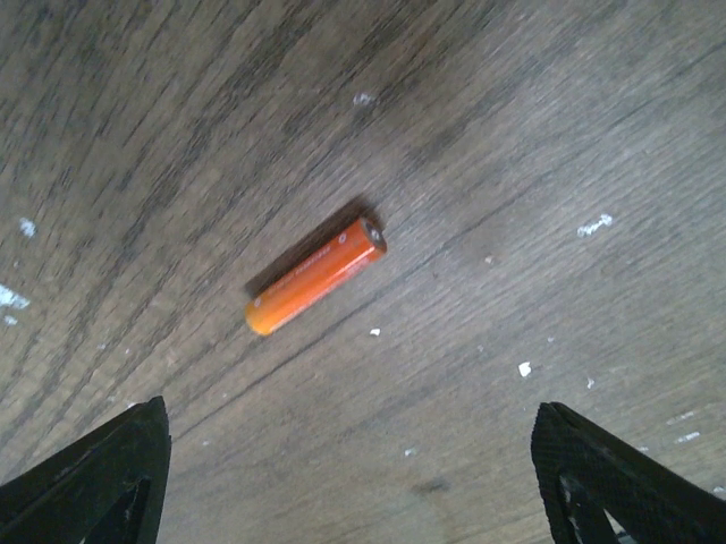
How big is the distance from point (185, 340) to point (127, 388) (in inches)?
1.39

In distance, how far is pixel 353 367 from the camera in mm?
141

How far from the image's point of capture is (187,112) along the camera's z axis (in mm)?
95

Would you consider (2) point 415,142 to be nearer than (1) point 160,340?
Yes

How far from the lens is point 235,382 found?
0.483 feet

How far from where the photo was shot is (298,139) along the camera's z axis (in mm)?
98

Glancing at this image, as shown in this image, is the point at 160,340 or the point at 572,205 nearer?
the point at 572,205

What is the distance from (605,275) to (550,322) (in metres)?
0.020

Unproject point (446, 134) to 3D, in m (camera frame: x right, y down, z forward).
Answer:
(0.019, -0.030, 0.096)

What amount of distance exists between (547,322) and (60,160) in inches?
5.23

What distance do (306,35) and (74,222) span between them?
3.01 inches

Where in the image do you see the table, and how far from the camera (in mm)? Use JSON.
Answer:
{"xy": [533, 125], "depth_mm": 94}

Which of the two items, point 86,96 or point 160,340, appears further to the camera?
point 160,340

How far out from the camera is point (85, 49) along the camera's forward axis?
8.9cm

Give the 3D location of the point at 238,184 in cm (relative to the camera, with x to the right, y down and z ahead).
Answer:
(-2.9, -2.1, 10.5)

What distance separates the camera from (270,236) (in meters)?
0.113

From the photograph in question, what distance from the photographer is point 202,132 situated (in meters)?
0.098

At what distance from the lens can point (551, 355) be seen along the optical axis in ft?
0.441
